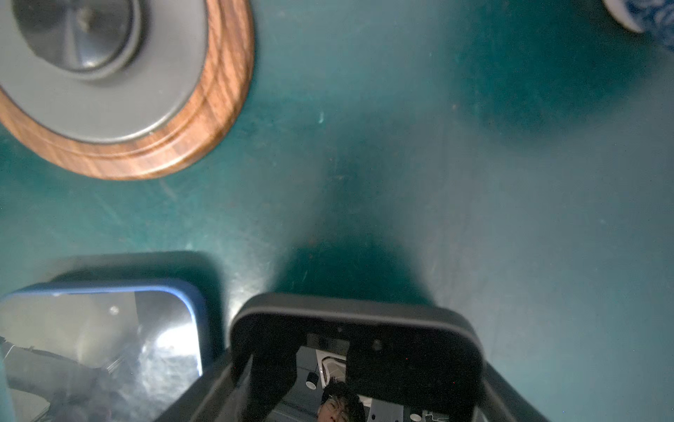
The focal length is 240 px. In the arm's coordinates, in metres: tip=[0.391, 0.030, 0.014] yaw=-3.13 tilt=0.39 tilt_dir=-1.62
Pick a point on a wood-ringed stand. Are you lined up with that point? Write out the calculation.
Wood-ringed stand: at (204, 120)
Where the gripper would land: (342, 331)
Gap right in the picture ≈ -0.049 m
Gap up in the picture ≈ 0.079 m
Picture right, in the arm's axes = (cos(yaw), sin(yaw)) = (cos(-3.13), sin(-3.13)) = (-1.000, -0.012)
Picture up, in the arm's axes = (-sin(yaw), cos(yaw)) = (0.012, -1.000)
Move = gap right · picture right + gap up · picture up = -0.049 · (-1.000, -0.012) + 0.079 · (0.012, -1.000) = (0.050, -0.078) m
Target = tip + move = (0.391, 0.030) + (0.050, -0.078) = (0.441, -0.048) m
Distance to move = √(0.050² + (-0.078)²) = 0.093 m
Lined up (within 0.02 m)? 0.093 ≥ 0.02, so no
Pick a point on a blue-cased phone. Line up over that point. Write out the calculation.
Blue-cased phone: at (102, 347)
Where the gripper would land: (342, 331)
Gap right in the picture ≈ -0.090 m
Gap up in the picture ≈ 0.001 m
Picture right, in the arm's axes = (cos(yaw), sin(yaw)) = (cos(-3.13), sin(-3.13)) = (-1.000, -0.012)
Picture up, in the arm's axes = (-sin(yaw), cos(yaw)) = (0.012, -1.000)
Move = gap right · picture right + gap up · picture up = -0.090 · (-1.000, -0.012) + 0.001 · (0.012, -1.000) = (0.090, 0.000) m
Target = tip + move = (0.391, 0.030) + (0.090, 0.000) = (0.481, 0.030) m
Distance to move = √(0.090² + 0.000²) = 0.090 m
Already lined up (within 0.02 m)? 0.090 ≥ 0.02, so no
